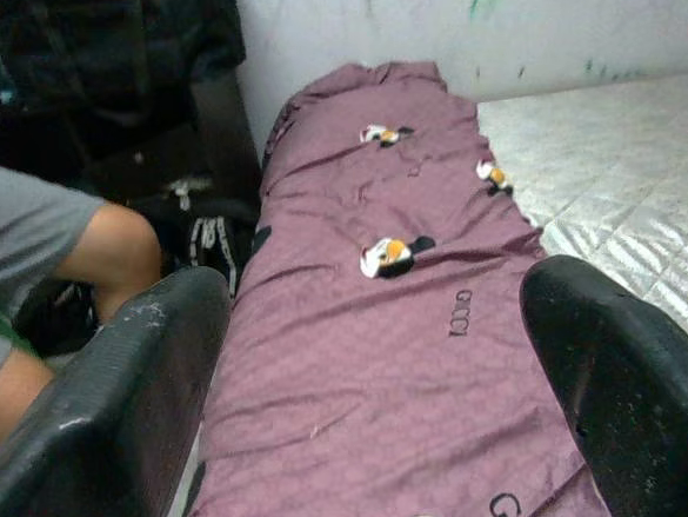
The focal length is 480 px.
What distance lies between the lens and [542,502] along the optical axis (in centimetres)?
34.6

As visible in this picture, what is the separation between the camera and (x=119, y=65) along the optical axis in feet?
3.070

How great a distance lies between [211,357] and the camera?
9.4 cm

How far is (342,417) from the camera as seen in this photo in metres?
0.496

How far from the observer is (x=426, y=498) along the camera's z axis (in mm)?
402

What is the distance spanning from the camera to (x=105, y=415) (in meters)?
0.056

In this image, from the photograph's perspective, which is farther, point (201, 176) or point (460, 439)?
point (201, 176)

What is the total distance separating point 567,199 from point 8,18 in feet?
3.542

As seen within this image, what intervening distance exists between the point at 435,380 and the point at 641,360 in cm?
47.1

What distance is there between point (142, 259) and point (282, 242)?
0.235 meters

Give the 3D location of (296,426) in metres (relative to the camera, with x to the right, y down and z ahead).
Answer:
(-0.049, 0.175, 0.497)

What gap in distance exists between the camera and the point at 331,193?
0.936 m

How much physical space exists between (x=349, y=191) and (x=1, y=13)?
0.726 m

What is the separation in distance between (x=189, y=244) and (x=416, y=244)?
24.16 inches

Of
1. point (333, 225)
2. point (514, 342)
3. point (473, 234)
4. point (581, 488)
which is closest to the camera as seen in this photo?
point (581, 488)

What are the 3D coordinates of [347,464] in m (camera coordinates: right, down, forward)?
(0.003, 0.194, 0.449)

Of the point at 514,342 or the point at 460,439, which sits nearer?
the point at 460,439

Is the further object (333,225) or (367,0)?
(367,0)

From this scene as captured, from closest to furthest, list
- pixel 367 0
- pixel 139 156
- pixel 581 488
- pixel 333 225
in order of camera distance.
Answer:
pixel 581 488 < pixel 333 225 < pixel 139 156 < pixel 367 0

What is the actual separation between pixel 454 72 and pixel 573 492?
1.194 meters

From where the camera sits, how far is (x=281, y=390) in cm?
54.6

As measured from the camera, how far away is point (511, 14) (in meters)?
1.250

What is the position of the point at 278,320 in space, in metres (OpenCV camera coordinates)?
(-0.090, 0.085, 0.654)
